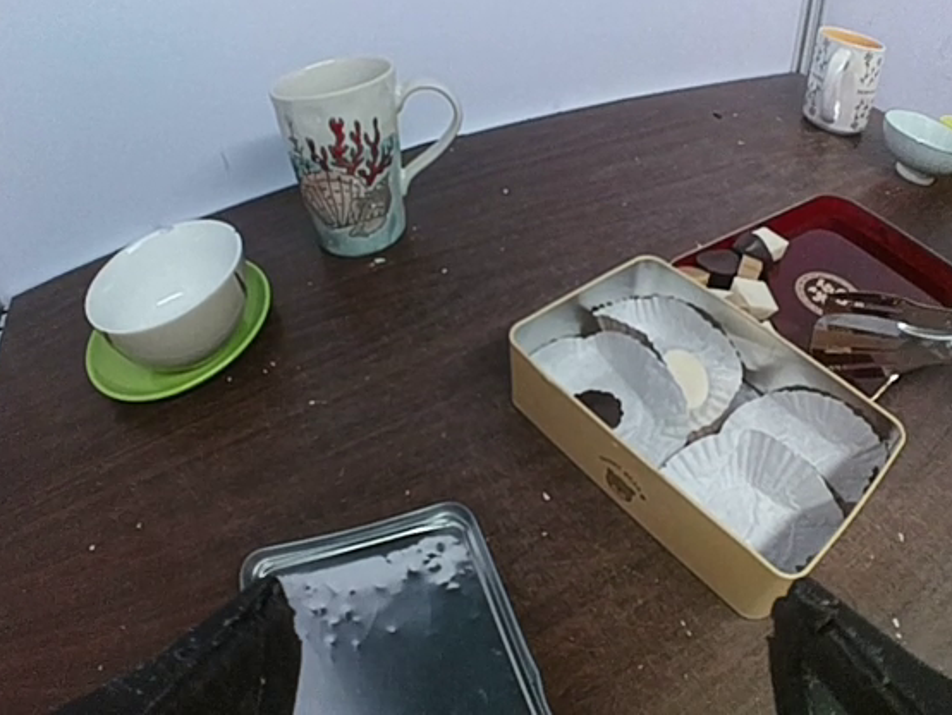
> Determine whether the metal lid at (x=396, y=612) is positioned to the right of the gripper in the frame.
no
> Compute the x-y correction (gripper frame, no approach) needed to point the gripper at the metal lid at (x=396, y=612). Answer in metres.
left: 0.063 m, then down: 0.132 m
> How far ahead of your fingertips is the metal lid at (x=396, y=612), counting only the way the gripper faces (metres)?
0.097 m
